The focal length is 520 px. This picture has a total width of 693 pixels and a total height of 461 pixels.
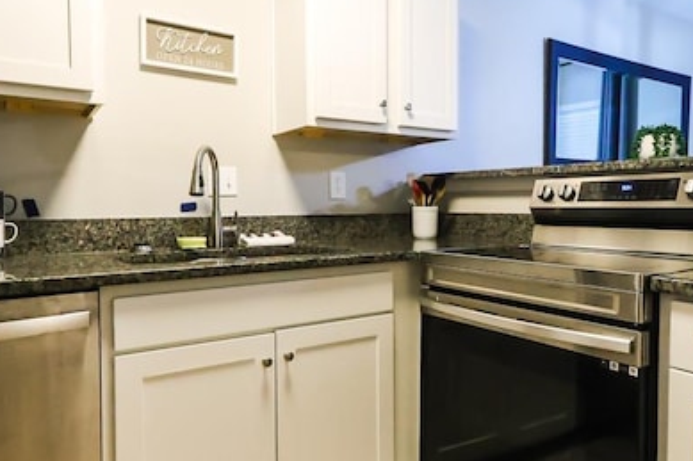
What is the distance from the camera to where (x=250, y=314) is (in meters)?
1.47

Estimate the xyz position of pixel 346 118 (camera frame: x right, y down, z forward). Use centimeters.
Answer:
(0, -43, 197)

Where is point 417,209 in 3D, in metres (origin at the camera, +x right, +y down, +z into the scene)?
(0.32, -0.10, 2.27)

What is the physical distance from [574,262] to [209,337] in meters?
1.03

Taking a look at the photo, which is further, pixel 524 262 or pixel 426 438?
pixel 426 438

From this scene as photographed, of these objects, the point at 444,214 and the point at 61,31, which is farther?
the point at 444,214

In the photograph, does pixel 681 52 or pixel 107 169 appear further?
pixel 681 52

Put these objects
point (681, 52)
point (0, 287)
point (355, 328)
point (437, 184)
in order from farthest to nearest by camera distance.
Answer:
point (681, 52)
point (437, 184)
point (355, 328)
point (0, 287)

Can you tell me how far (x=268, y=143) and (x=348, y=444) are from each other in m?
1.17

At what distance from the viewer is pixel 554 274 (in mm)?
1293

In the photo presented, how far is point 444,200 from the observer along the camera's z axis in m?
2.45

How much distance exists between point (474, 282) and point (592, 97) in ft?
7.96

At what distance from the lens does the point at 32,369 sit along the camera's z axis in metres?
1.20

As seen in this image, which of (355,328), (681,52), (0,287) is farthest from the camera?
(681,52)

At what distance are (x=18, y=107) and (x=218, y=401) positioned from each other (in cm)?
107

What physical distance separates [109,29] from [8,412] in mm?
1235

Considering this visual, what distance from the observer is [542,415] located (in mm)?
1335

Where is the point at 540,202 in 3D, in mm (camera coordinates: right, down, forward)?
(722, -106, 1871)

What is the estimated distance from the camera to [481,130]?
285 centimetres

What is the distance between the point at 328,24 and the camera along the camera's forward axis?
1.91 m

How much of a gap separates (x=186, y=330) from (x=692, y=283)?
46.9 inches

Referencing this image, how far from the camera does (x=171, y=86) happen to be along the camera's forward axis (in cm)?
190

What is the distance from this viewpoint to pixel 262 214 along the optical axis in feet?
6.95
